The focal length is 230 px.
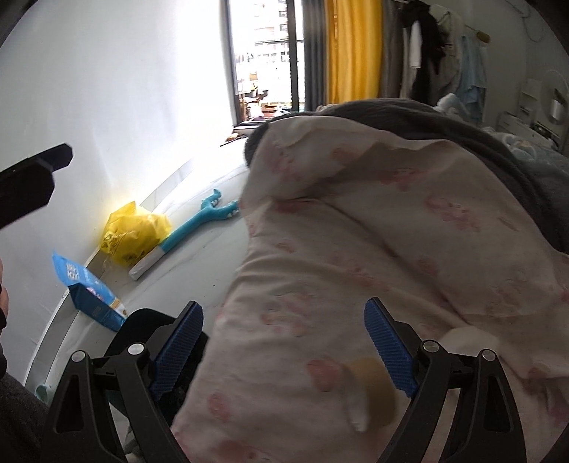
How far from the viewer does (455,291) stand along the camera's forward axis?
0.618 ft

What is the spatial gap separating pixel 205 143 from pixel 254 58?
4.083ft

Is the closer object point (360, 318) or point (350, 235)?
point (360, 318)

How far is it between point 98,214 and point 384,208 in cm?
110.3

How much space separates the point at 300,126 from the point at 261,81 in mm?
2828

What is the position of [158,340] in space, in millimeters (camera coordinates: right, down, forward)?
(-50, 43, 73)

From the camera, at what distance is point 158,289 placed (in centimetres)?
75.2

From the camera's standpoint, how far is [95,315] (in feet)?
1.608

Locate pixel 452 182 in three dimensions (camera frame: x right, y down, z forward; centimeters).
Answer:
(19.7, -5.9, 21.0)

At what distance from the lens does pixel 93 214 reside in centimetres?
74.9

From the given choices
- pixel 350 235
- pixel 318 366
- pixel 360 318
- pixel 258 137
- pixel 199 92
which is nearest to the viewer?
pixel 318 366

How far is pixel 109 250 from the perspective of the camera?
0.735 meters

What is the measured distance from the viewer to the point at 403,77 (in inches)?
46.71

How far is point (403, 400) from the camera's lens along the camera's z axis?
124 millimetres

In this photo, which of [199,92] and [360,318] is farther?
[199,92]

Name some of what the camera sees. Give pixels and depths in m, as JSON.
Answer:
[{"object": "blue printed pouch", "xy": [91, 291], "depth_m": 0.469}, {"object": "crumpled yellow plastic bag", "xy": [134, 234], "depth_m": 0.798}]

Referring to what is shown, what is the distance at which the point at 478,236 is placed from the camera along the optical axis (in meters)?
0.172

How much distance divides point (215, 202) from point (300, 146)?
94.7 cm
